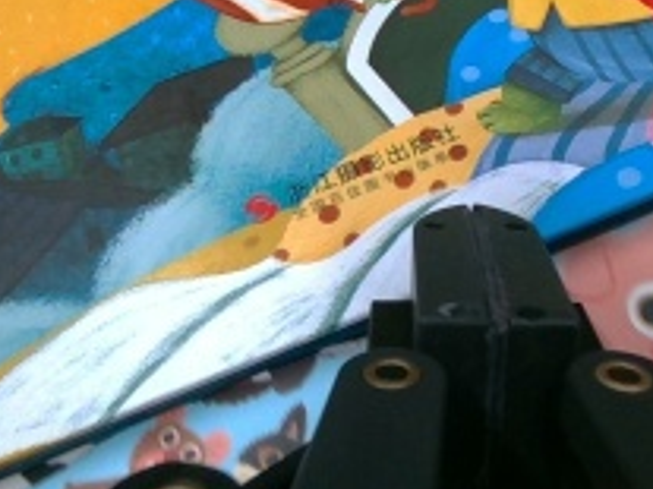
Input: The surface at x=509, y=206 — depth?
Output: 0.110 meters
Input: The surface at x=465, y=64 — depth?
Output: 0.129 meters
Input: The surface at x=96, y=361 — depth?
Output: 0.113 meters
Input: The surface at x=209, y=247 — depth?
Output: 0.121 meters
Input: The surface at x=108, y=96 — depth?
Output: 0.150 meters
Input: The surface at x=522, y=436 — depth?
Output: 0.069 meters
